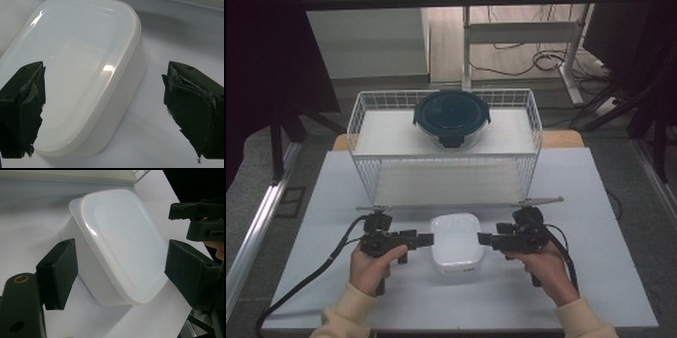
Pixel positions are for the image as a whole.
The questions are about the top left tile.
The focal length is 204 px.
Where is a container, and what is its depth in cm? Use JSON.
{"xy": [73, 68], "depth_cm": 14.6}
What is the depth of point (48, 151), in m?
0.13
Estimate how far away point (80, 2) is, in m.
0.18
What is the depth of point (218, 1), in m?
0.18
